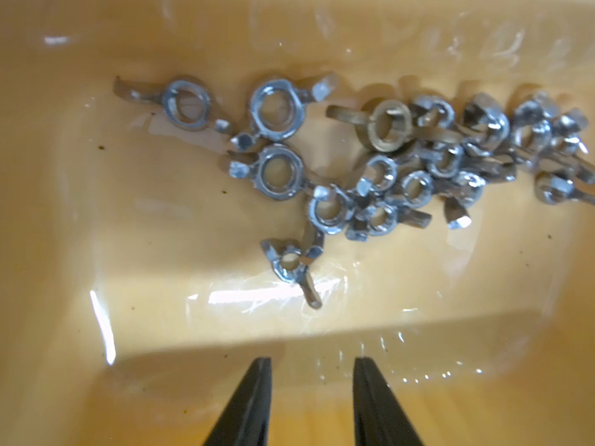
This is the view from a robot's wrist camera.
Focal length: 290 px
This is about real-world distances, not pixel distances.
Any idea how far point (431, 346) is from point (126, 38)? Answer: 17.2 centimetres
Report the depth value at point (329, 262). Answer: 12.3 centimetres
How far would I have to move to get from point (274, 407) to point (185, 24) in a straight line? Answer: 14.9 centimetres
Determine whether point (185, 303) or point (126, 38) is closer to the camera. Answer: point (126, 38)
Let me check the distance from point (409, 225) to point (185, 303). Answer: 9.5 centimetres
